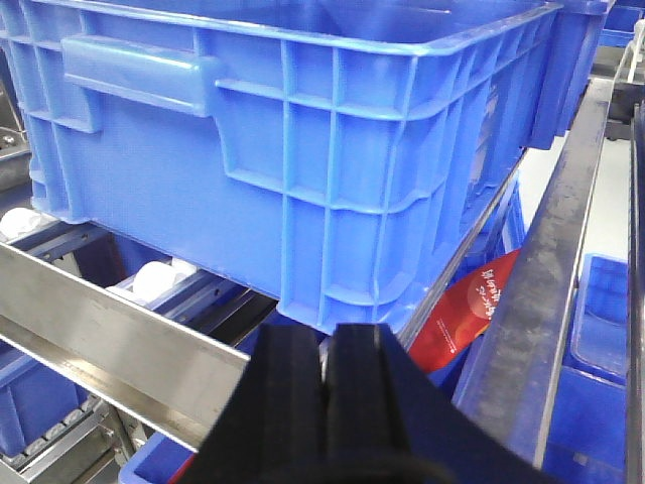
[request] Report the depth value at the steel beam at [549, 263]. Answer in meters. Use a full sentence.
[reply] In this image, the depth of the steel beam at [549, 263] is roughly 0.35 m.
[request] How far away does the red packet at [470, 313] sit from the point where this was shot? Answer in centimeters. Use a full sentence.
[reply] In camera coordinates, the red packet at [470, 313] has a depth of 85 cm.
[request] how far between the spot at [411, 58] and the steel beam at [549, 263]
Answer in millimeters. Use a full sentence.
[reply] The estimated distance from the steel beam at [549, 263] to the spot at [411, 58] is 208 mm.
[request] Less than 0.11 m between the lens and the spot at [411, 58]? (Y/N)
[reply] N
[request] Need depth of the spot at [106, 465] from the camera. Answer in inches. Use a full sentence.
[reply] From where the picture was taken, the spot at [106, 465] is about 34 in away.
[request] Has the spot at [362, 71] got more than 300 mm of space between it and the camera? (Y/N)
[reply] N
